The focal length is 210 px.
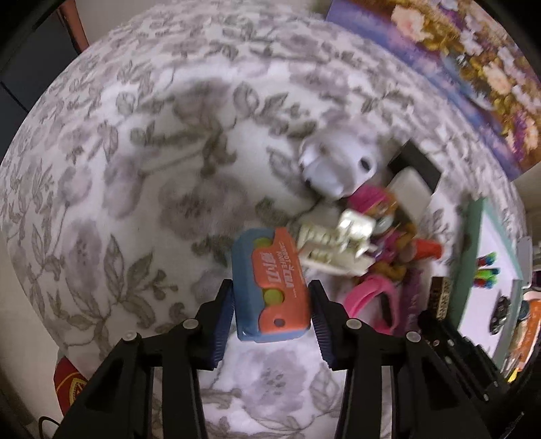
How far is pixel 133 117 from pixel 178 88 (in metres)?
0.06

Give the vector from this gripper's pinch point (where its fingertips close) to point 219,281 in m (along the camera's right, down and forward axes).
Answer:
(-0.036, 0.001, 0.014)

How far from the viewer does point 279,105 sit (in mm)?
176

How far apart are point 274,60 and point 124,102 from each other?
178 mm

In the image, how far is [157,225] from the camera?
0.477 feet

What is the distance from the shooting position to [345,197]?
14.7 centimetres

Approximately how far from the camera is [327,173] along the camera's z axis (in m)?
0.15

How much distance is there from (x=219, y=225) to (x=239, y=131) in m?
0.09

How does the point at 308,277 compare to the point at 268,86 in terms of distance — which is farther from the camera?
the point at 268,86

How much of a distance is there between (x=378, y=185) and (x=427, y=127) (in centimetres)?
15.8

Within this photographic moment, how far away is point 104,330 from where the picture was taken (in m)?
0.12

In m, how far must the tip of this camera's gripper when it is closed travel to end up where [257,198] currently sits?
0.07

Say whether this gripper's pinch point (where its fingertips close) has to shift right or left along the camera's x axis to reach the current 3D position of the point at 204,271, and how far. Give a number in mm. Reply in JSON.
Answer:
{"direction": "left", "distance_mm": 47}

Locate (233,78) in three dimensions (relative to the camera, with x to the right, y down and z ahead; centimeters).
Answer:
(-3.9, -16.4, 17.6)

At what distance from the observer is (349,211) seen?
0.378ft

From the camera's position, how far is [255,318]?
95 mm

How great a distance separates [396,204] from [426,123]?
0.19m

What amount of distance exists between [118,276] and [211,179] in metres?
0.11

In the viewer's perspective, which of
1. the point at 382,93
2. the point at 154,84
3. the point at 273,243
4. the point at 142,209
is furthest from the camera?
the point at 382,93

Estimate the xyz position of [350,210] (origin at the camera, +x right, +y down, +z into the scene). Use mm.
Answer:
(58, -16, 140)

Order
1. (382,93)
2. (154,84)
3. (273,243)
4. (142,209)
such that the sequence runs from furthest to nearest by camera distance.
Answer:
(382,93)
(154,84)
(142,209)
(273,243)

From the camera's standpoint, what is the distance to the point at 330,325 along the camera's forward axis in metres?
0.08

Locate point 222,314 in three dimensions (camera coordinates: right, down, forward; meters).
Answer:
(-0.021, 0.037, 0.087)

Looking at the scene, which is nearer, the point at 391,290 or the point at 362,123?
the point at 391,290

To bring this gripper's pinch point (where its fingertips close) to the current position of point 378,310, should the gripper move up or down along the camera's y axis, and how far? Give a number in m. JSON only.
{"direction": "down", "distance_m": 0.033}

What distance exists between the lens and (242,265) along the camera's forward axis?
0.11 m
